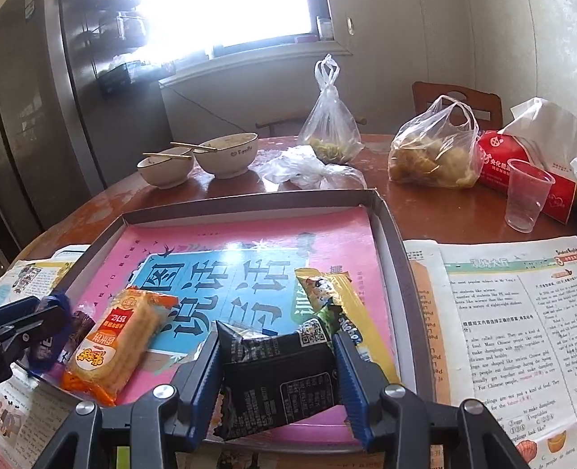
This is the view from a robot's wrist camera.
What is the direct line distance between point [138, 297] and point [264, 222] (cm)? 14.7 centimeters
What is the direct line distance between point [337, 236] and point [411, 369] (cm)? 14.2 centimeters
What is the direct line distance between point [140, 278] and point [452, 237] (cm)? 31.6 centimeters
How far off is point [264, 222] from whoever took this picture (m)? 0.282 meters
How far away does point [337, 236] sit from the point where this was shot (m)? 0.244 meters
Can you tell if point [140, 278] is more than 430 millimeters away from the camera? no
